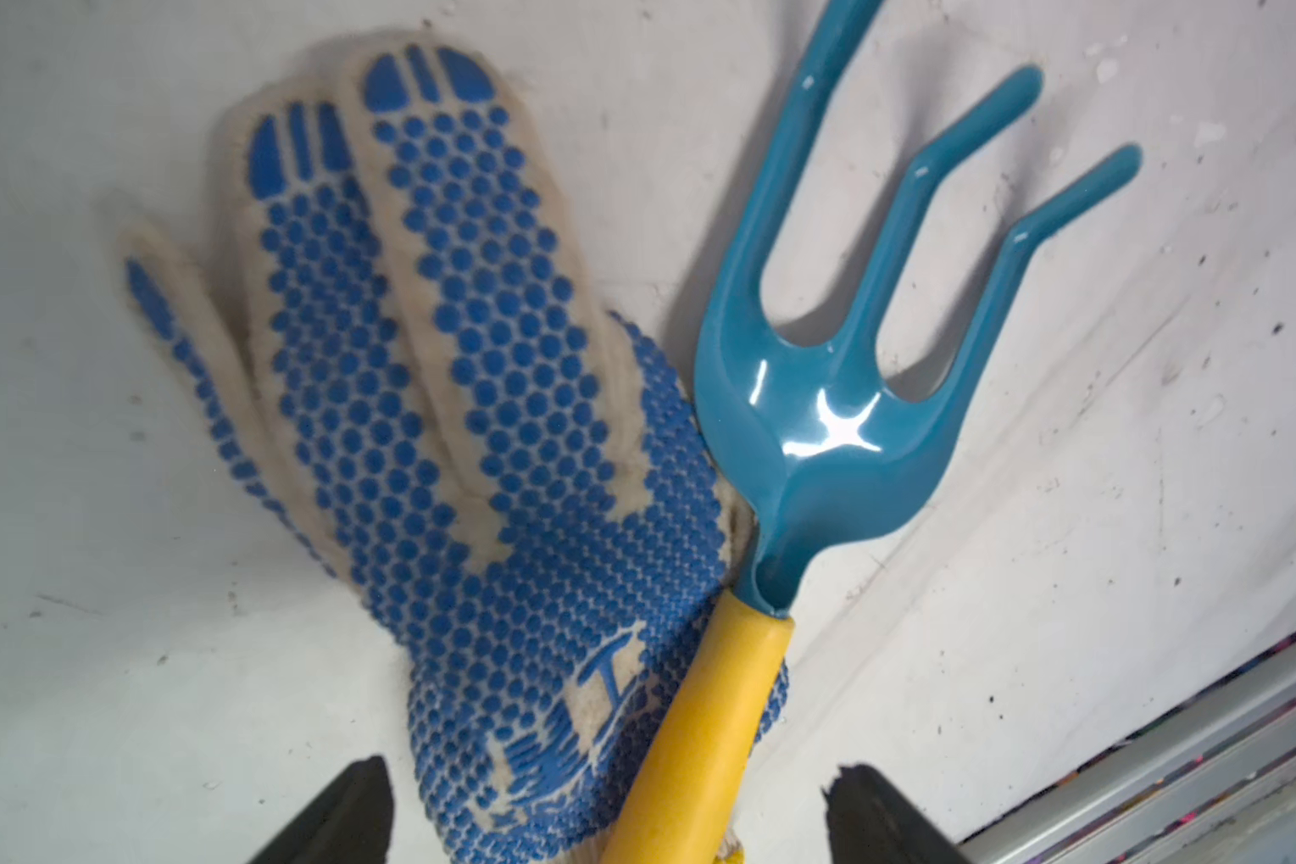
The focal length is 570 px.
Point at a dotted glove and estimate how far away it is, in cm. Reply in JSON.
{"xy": [488, 463], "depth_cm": 8.9}
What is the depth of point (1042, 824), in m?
0.217
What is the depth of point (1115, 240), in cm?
14.0
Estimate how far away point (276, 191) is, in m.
0.088
